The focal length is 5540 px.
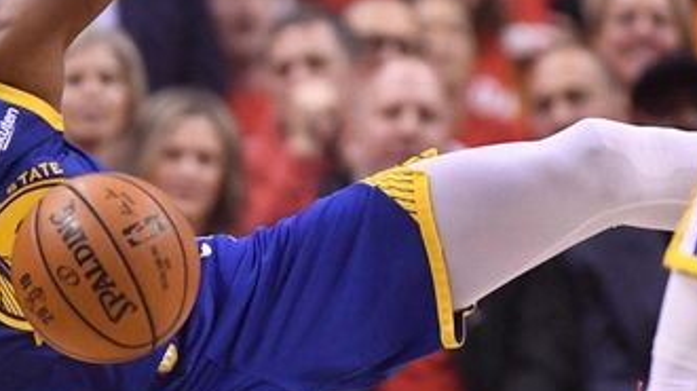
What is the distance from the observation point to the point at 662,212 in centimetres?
1061

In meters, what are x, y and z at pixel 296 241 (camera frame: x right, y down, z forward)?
(-0.11, 0.10, 11.39)

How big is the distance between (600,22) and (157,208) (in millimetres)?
8451

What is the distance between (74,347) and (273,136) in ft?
27.4

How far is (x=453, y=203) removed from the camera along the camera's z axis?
35.9ft

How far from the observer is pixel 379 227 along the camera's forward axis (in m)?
11.1

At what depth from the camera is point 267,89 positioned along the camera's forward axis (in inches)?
754

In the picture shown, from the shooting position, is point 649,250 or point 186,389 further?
point 649,250

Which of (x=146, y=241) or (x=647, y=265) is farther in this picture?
(x=647, y=265)

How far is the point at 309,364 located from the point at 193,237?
83cm

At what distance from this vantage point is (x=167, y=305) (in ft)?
33.4

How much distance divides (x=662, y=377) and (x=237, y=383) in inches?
100

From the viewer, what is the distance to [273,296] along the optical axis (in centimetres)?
1131

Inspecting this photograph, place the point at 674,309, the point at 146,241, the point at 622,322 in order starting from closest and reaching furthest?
the point at 674,309, the point at 146,241, the point at 622,322

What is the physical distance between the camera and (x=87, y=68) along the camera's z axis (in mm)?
16948

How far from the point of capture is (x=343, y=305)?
11148 mm

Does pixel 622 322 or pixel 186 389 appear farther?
pixel 622 322

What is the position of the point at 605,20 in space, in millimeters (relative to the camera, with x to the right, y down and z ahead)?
(859, -587, 18589)

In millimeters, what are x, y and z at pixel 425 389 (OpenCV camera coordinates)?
(225, 567, 16188)

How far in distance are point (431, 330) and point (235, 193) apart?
5.30 m

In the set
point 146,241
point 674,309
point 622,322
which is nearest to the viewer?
point 674,309

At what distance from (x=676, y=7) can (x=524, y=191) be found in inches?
300

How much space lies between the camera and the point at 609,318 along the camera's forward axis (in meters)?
15.9
